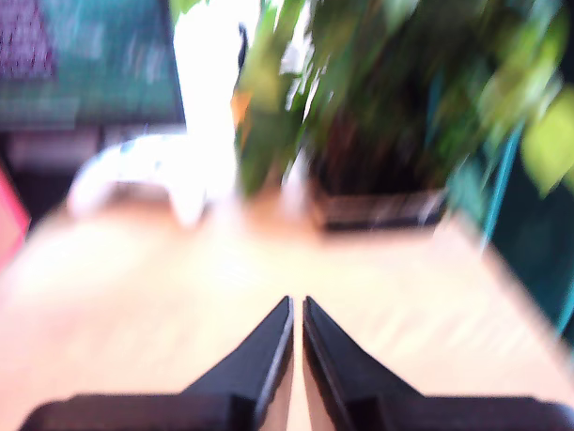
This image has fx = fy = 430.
- Work out how far the surface at [393, 163] is from the surface at [45, 218]. In inches, please. A rough figure will do.
= 16
- What distance separates the surface at [187, 189] from the camera in inches? A rough figure will do.
= 18
- distance the surface at [187, 189] and the plant at pixel [397, 96]
In inches, please. A rough figure will do.
= 9
